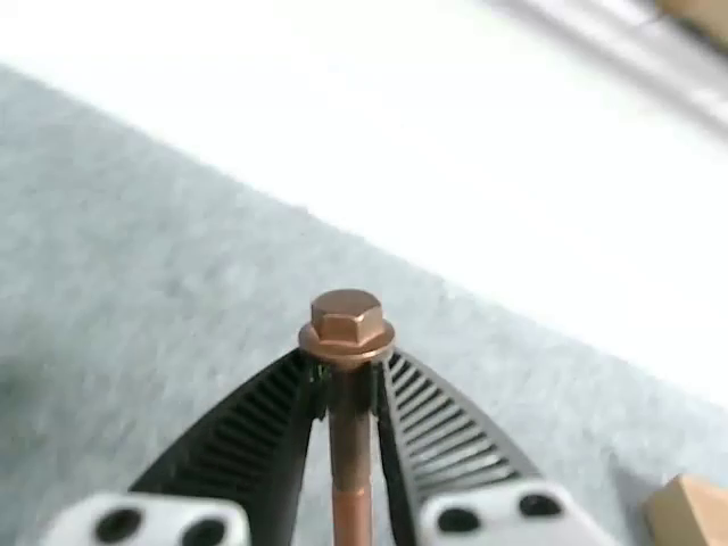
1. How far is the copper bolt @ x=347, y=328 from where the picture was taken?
That's 11.6 centimetres.
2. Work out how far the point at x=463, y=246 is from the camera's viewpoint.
Around 52.3 centimetres.
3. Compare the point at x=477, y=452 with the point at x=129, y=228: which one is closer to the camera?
Closer: the point at x=477, y=452
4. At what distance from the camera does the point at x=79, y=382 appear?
The depth is 26.6 centimetres.
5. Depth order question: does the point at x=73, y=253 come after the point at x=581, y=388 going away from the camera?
nope
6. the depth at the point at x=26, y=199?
I'd say 34.3 centimetres.
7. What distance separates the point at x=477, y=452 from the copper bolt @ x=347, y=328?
Around 4.0 centimetres.
